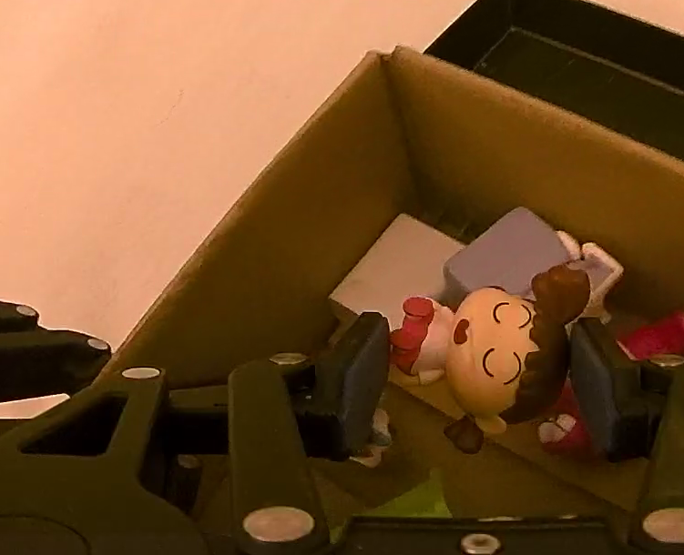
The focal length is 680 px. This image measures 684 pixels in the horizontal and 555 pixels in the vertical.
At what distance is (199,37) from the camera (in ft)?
1.320

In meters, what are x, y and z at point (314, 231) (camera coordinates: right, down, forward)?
(-0.010, -0.016, 0.240)

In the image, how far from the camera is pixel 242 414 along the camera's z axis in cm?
8.4

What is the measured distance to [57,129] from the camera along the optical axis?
0.401 meters

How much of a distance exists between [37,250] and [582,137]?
0.984 feet

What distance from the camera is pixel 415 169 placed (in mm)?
269

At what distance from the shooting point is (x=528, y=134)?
20.4cm

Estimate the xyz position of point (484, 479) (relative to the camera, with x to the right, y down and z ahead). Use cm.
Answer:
(4.9, 7.5, 23.9)

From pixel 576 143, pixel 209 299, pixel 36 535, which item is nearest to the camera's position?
pixel 36 535

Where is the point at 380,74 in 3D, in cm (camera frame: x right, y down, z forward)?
(1.2, -6.9, 22.4)

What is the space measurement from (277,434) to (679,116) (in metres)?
0.287

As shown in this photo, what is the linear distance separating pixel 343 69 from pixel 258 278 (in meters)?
0.173

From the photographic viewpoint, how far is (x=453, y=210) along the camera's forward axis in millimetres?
274

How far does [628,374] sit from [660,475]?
0.034 m

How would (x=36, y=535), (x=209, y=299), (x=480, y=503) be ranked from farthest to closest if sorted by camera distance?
(x=480, y=503), (x=209, y=299), (x=36, y=535)

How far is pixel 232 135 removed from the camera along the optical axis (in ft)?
1.171

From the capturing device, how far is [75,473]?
2.72 inches

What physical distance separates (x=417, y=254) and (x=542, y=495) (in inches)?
4.04

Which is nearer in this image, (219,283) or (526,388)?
(526,388)

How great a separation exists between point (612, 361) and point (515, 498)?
14.9 cm

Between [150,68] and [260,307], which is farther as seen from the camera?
[150,68]

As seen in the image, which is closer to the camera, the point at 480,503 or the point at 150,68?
the point at 480,503

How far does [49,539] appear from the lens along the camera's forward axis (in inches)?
2.30
